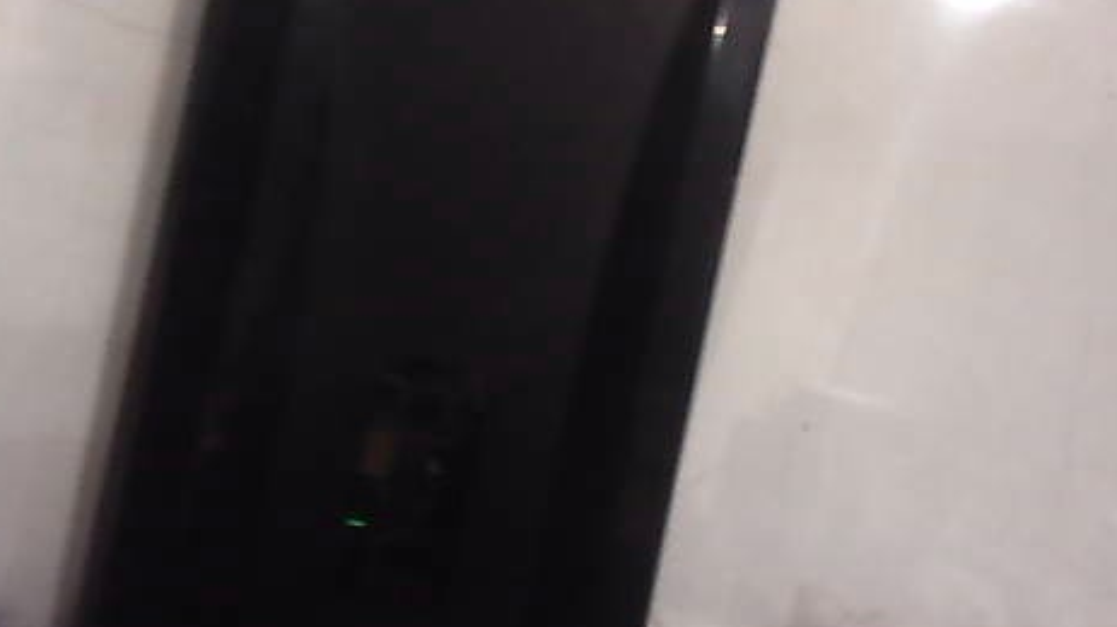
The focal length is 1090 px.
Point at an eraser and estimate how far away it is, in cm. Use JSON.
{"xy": [449, 266], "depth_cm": 10.3}
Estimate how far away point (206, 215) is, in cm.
9.8
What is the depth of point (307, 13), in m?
0.098
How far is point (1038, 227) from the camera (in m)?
0.134
